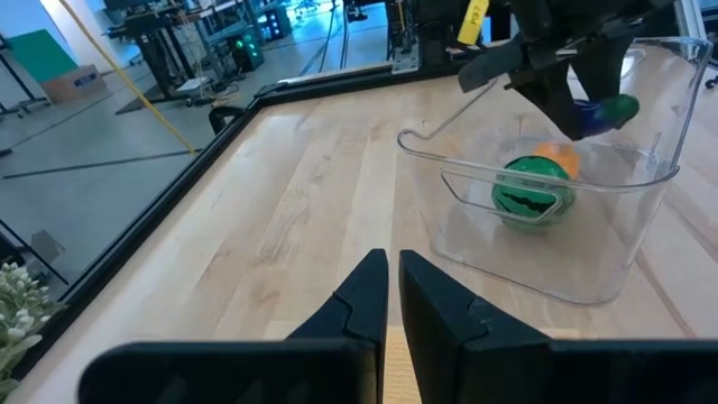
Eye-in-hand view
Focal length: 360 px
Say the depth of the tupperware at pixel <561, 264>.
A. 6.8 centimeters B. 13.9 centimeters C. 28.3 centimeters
C

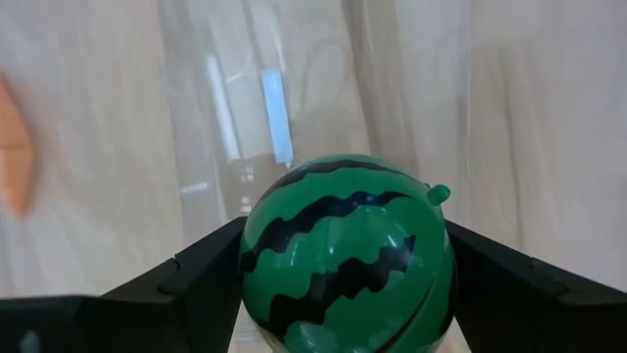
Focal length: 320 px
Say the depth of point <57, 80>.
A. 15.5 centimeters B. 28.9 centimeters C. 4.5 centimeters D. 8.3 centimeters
A

